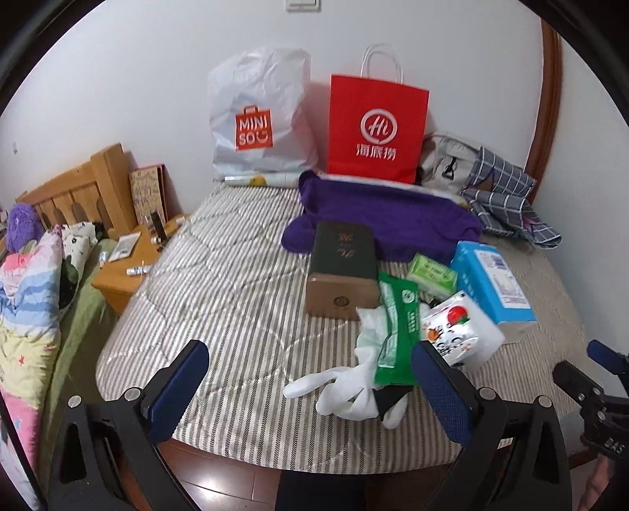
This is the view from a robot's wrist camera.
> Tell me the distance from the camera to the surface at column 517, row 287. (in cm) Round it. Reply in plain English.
I'd say 25 centimeters.
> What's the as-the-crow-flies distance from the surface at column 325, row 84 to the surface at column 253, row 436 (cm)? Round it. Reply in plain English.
About 72 centimeters apart.
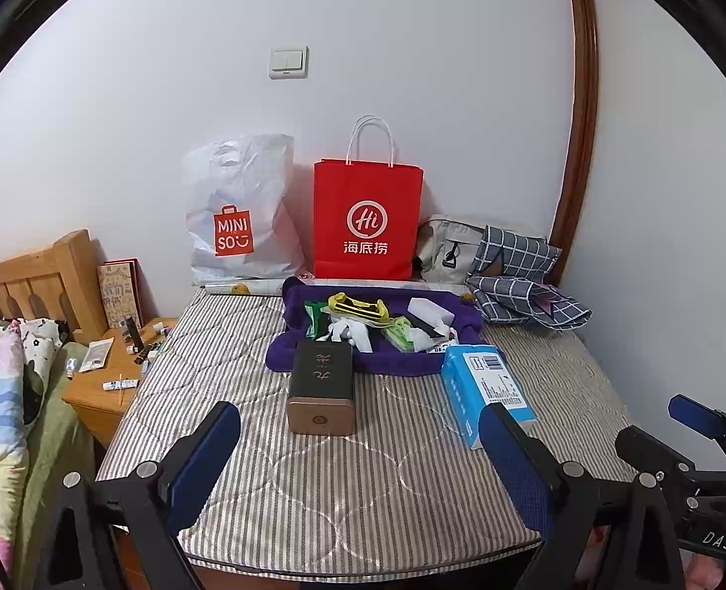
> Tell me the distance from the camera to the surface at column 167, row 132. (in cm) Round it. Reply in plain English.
I'd say 58 centimeters.
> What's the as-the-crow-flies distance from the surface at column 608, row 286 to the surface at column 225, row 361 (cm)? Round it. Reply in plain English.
About 91 centimeters apart.
